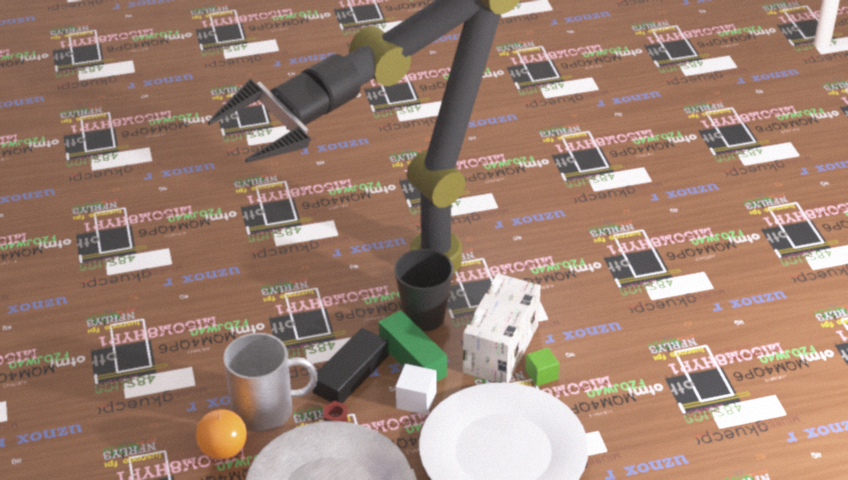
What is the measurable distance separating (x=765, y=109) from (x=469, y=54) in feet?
2.370

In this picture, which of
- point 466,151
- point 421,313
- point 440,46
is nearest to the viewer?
point 421,313

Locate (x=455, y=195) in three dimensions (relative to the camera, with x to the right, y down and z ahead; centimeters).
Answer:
(4.5, -6.3, 215.2)

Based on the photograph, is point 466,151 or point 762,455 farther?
point 466,151

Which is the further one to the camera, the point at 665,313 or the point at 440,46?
the point at 440,46

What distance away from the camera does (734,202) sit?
7.753 ft

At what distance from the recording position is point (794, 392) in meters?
2.065

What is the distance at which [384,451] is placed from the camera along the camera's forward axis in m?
1.969

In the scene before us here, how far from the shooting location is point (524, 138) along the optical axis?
8.159 feet

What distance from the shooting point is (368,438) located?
1.984 meters

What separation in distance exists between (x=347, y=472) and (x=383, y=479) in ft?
0.163

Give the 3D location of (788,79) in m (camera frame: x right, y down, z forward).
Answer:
(0.627, -0.276, 2.605)

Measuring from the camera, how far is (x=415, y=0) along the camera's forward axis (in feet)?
9.174

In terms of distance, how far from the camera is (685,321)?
7.114 feet

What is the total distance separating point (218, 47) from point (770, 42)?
38.59 inches

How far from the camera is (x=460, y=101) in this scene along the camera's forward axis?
2.069 m

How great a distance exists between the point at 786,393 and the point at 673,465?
21.1 centimetres
